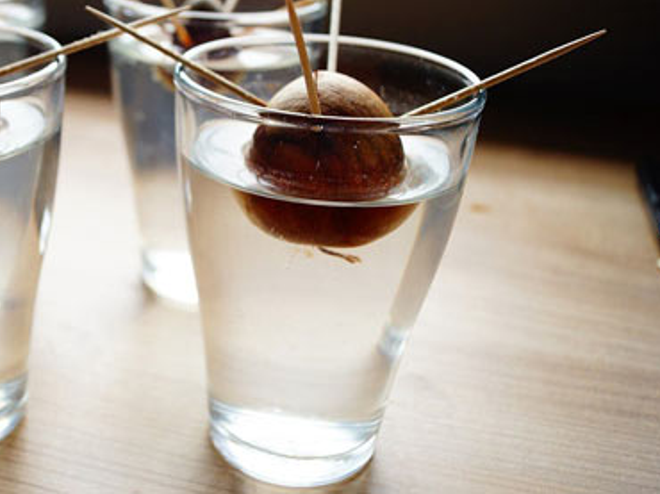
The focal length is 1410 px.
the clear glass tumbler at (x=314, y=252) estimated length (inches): 4.6
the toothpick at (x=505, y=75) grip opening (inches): 0.1
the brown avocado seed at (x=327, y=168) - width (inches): 1.5
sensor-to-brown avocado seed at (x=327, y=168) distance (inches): 13.5
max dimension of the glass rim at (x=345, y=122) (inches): 3.1
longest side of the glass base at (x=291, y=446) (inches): 1.7
